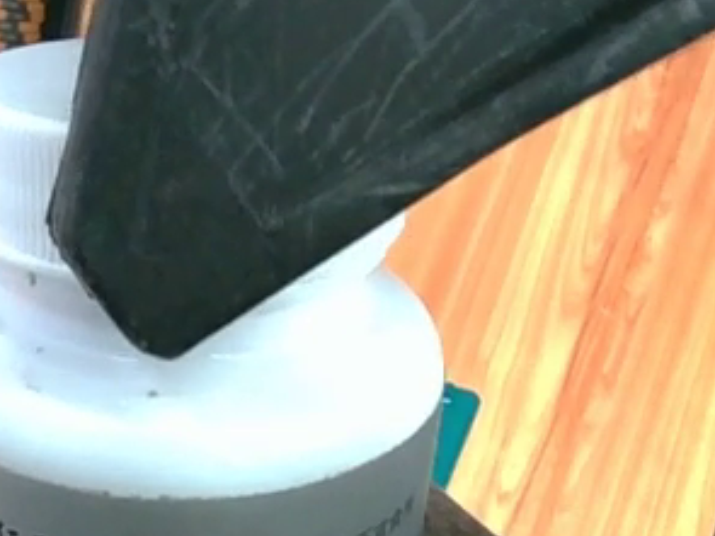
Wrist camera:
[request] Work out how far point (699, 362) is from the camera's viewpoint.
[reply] Around 16.2 inches.
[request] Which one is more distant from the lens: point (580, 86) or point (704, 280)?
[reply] That would be point (704, 280).
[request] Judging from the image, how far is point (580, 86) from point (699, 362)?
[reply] 14.2 inches or so.
